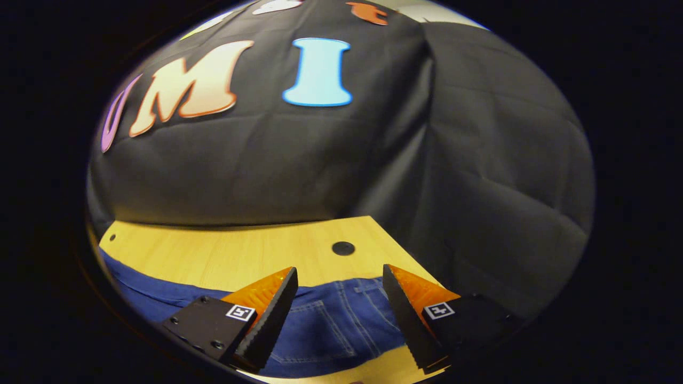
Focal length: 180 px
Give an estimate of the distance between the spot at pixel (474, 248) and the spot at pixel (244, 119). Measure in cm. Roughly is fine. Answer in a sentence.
The spot at pixel (244, 119) lies at a distance from the spot at pixel (474, 248) of about 90 centimetres.
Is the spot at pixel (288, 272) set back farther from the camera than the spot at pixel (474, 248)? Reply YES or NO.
NO
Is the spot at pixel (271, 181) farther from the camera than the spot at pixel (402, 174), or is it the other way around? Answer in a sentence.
For the spot at pixel (271, 181) versus the spot at pixel (402, 174), the deeper object is the spot at pixel (402, 174).
